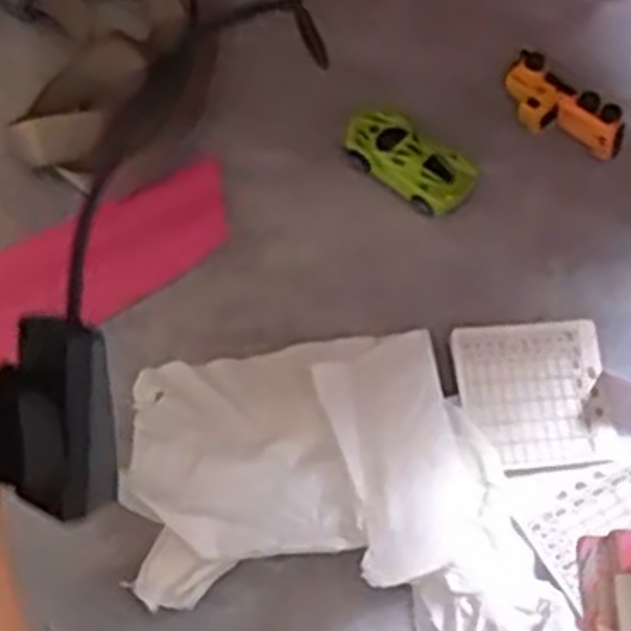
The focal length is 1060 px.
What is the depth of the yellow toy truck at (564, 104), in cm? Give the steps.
Edge pixels: (505, 72), (620, 149)
Real size ≈ 8.0 cm
Apparent size = sqrt((620 - 505)^2 + (149 - 72)^2) = 138 px
Depth = focal length * real size / apparent size = 1060 * 8.0 / 138 = 61.4 cm
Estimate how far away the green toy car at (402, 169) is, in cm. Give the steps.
Edge pixels: (348, 120), (467, 198)
Real size ≈ 8.1 cm
Apparent size = sqrt((467 - 348)^2 + (198 - 120)^2) = 142 px
Depth = focal length * real size / apparent size = 1060 * 8.1 / 142 = 60.5 cm
